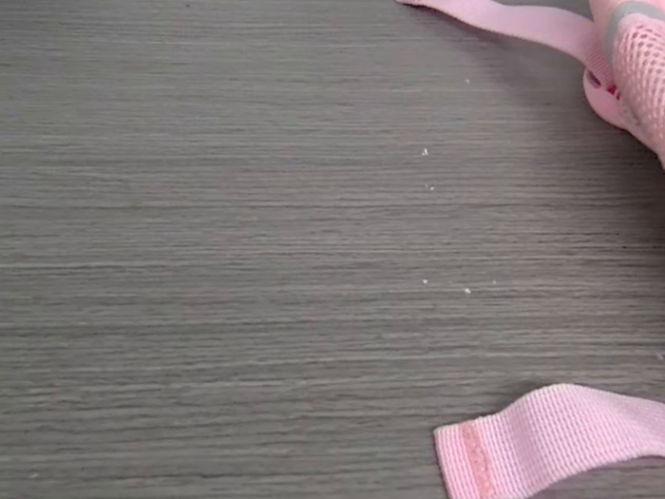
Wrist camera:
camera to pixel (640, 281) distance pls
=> around 8.6 in
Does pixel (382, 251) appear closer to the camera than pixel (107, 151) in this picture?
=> yes
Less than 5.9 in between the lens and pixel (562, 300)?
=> no
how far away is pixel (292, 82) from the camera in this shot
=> around 12.6 in
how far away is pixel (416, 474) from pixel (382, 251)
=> around 3.4 in
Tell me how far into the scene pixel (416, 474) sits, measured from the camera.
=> around 6.8 in
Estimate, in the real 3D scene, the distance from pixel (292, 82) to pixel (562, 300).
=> around 6.7 in
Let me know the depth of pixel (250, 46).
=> around 13.7 in
